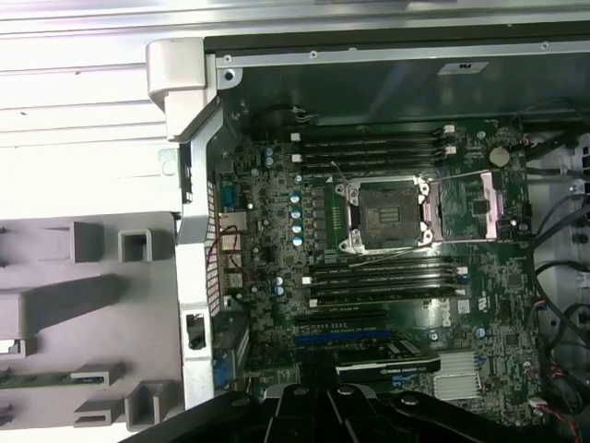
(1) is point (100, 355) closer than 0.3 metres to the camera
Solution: no
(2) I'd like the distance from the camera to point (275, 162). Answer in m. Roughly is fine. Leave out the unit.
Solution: 0.36
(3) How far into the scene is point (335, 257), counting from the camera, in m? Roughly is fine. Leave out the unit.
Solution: 0.36
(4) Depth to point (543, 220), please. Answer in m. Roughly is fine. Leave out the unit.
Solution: 0.38
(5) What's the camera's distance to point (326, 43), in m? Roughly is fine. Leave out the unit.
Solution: 0.21
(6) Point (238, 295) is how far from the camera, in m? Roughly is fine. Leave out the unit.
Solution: 0.34
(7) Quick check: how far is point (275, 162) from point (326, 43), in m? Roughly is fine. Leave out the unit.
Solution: 0.16
